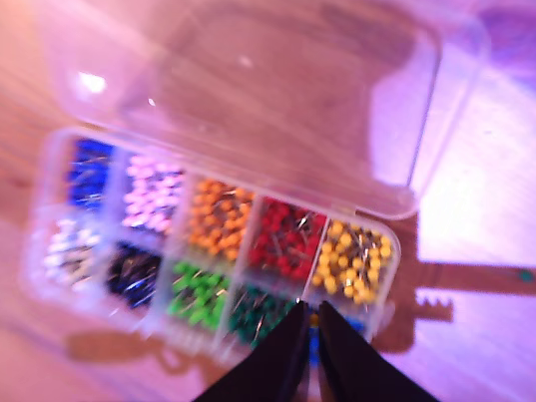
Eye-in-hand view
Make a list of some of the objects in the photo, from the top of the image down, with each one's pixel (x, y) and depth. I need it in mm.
- pink push pin: [168, 182]; 166 mm
- pink push pin: [139, 185]; 165 mm
- pink push pin: [132, 209]; 166 mm
- yellow push pin: [336, 228]; 158 mm
- green push pin: [182, 267]; 166 mm
- green push pin: [525, 275]; 159 mm
- green push pin: [181, 283]; 167 mm
- green push pin: [198, 315]; 169 mm

